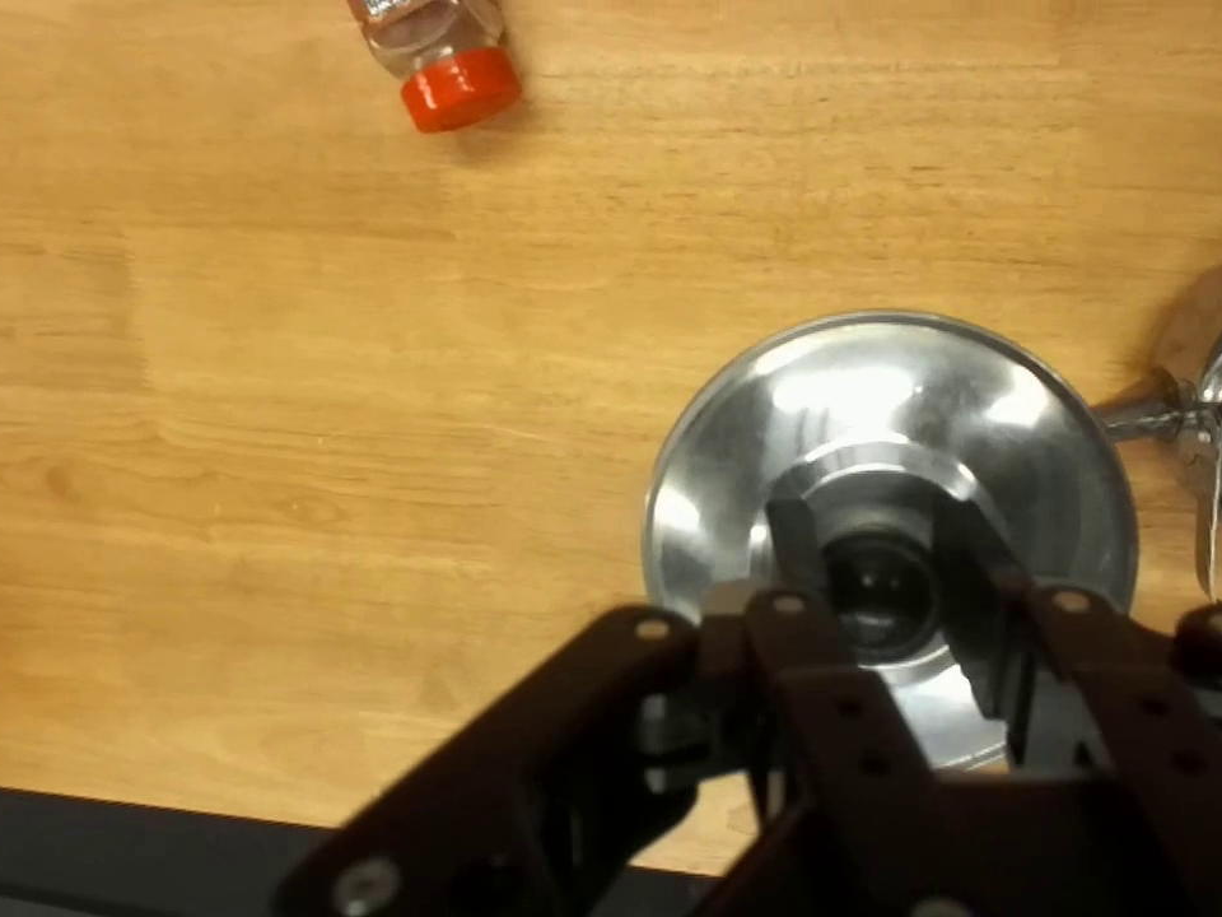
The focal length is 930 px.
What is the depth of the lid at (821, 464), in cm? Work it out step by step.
Actual span ≈ 8.6 cm
Opposite edges: (655, 467), (1117, 459)
Span in the image = √((1117 − 655)² + (467 − 459)²) = 462 px
Distance = focal length × actual span / span in the image = 930 × 8.6 / 462 = 17.3 cm
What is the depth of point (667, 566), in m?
0.188
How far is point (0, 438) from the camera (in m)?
0.454
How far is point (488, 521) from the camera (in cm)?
43.4
